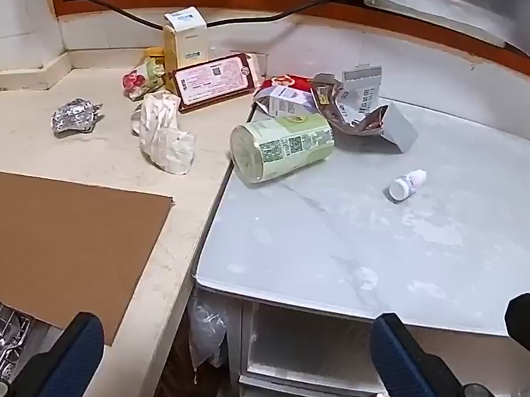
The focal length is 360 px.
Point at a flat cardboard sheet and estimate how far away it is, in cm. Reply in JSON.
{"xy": [24, 242], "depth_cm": 33.5}
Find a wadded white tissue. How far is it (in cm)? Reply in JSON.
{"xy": [165, 133], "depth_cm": 38.3}
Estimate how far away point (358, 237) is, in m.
0.349
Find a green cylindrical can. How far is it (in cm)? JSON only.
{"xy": [282, 147], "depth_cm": 36.0}
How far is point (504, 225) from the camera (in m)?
0.354
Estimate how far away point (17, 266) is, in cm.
31.7
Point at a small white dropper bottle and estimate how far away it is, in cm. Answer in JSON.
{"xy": [407, 185], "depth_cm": 35.9}
